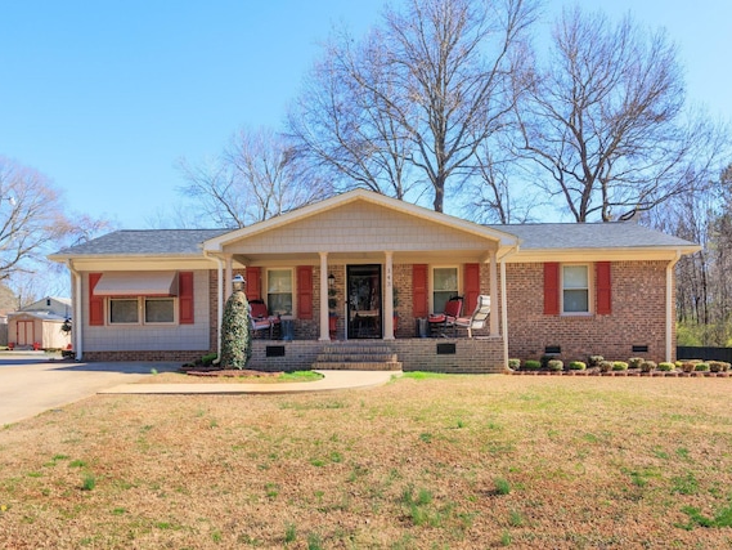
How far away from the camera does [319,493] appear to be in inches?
170

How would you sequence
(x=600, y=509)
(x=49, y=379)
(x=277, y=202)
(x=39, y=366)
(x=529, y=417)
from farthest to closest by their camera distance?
(x=277, y=202)
(x=39, y=366)
(x=49, y=379)
(x=529, y=417)
(x=600, y=509)

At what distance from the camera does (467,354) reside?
40.1 feet

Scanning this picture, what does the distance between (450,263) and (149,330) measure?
830 cm

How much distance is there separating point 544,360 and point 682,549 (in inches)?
407

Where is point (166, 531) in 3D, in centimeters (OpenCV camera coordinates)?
(-133, 171, 369)

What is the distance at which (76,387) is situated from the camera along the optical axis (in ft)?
30.6

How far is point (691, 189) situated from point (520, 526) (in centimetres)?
2452

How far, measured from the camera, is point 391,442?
553 centimetres

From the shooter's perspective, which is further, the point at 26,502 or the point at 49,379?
the point at 49,379

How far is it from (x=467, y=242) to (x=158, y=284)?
799 cm

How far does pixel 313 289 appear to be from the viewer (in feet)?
48.5

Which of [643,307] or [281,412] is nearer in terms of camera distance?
[281,412]

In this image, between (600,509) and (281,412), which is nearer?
(600,509)

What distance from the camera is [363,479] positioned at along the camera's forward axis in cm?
460

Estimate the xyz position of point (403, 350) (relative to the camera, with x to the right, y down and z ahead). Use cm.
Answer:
(82, 167, 1217)

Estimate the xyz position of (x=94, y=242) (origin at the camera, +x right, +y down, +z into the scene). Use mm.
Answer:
(-7710, -914, 15689)

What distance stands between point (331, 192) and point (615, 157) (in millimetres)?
13065

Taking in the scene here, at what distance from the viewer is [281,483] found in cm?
452

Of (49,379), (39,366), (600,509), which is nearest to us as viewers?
(600,509)

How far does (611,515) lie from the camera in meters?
3.89

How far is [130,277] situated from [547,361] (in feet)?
36.0

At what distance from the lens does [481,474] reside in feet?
15.3
